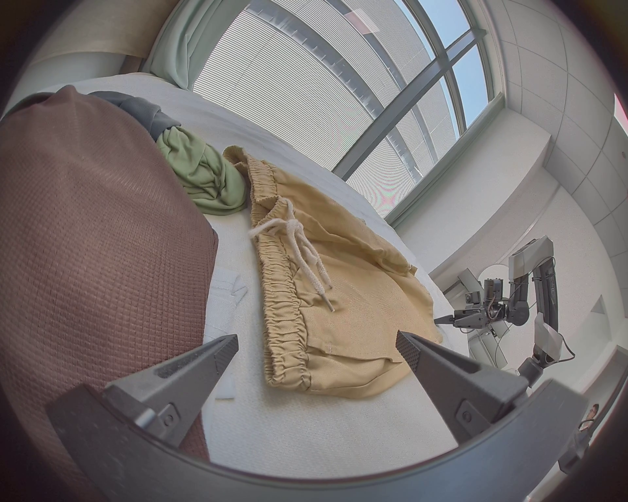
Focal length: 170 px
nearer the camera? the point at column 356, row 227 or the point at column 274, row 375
The point at column 274, row 375 is nearer the lens.
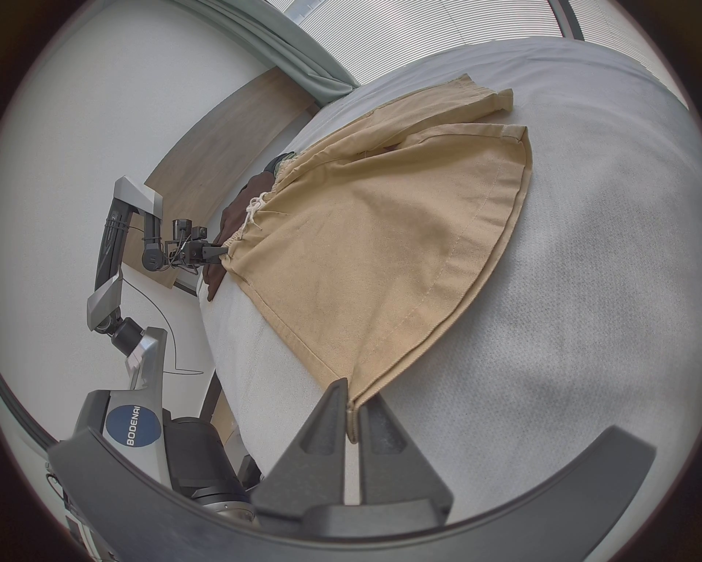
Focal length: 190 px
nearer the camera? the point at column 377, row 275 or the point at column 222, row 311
The point at column 377, row 275 is nearer the lens.
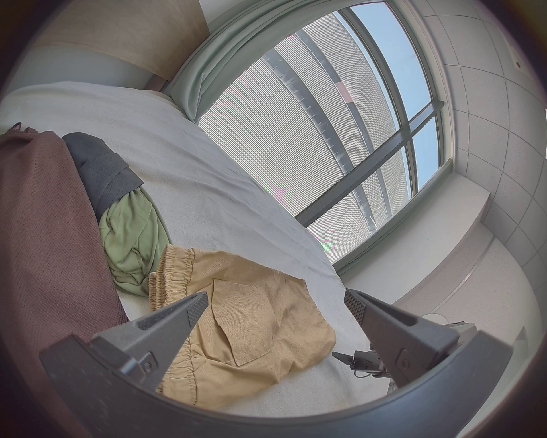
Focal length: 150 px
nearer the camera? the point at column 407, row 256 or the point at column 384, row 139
The point at column 384, row 139 is nearer the lens.
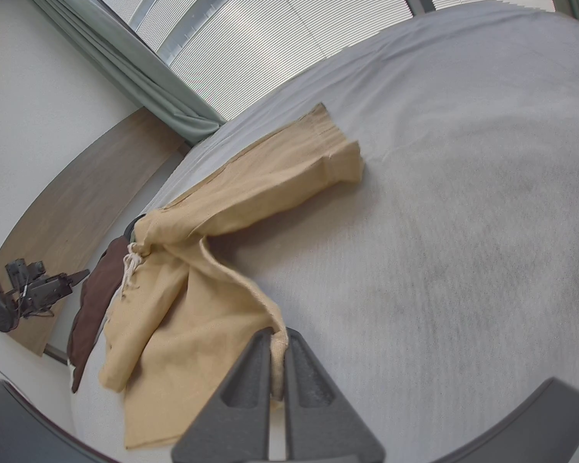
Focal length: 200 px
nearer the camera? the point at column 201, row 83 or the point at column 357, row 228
The point at column 357, row 228 is nearer the lens.
